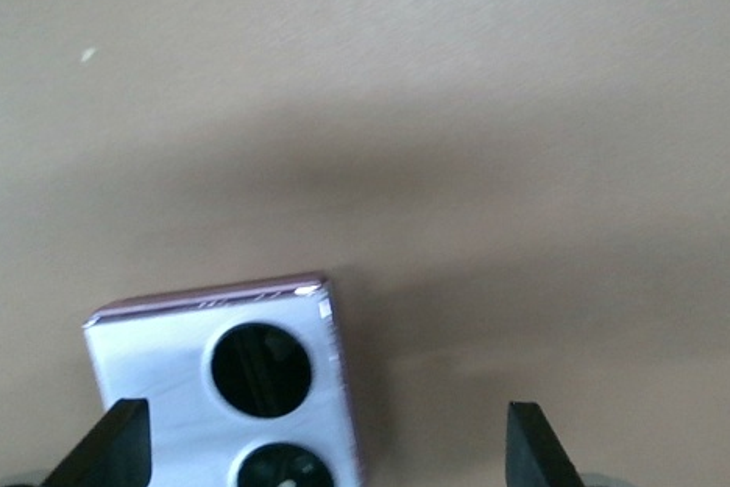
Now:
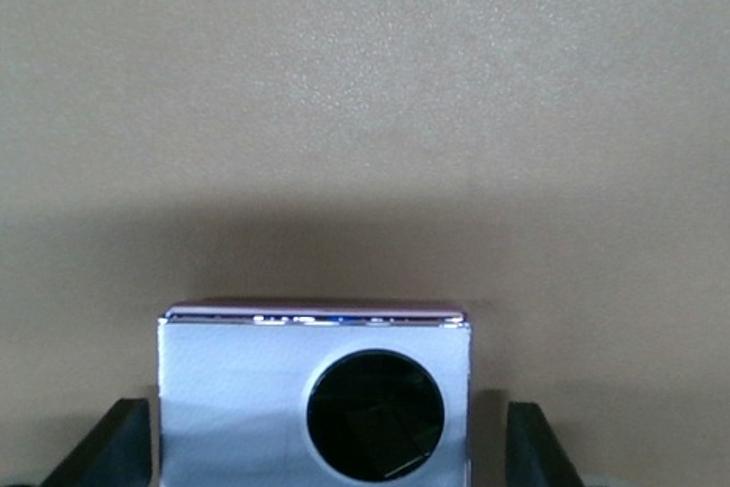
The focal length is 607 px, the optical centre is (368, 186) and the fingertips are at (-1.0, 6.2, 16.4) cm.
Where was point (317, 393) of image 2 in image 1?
[214, 358]
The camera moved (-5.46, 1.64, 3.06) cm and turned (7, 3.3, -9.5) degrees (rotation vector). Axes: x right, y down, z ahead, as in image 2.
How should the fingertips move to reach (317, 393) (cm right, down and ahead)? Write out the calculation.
In image 1: (214, 358)
Lens distortion: small
Corrected for the turn = (214, 358) rotated by (-7, -3.3, 9.5) degrees = (135, 412)
Disparity in x = 135 - 317 = -182 px
Pixels from centre = 135 - 368 = -233 px
Depth = (focal length * move right - pixels from centre * move ahead) / disparity = (607 * (-5.46) - (-233) * 3.06) / (-182) = (-3314.22 - (-712.98)) / (-182) = -2601.24 / (-182) = 14.3 cm
Right of the camera = (x - centre x) * depth / focal length = (317 - 368) * 14.3 / 607 = -1.2 cm
Down from the camera = (y - centre y) * depth / focal length = (393 - 186) * 14.3 / 607 = 4.9 cm
From the fingertips = (right, down, depth) - fingertips = (-1.2, 4.9, 14.3) - (-1.0, 6.2, 16.4) = (-0.2, -1.3, -2.1) cm
If I closed now, would that point be between the fingertips? maybe
